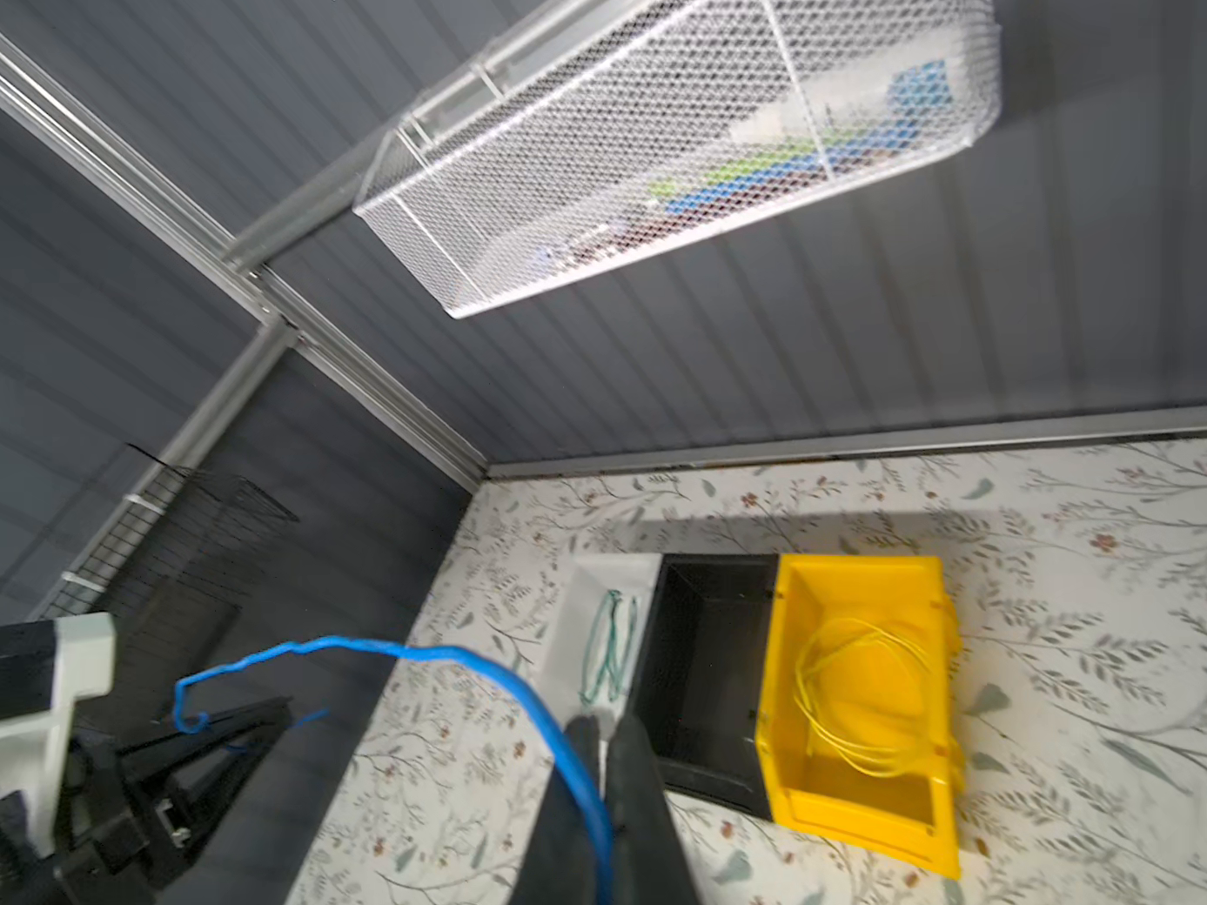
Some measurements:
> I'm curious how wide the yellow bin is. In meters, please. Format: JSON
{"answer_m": 0.124}
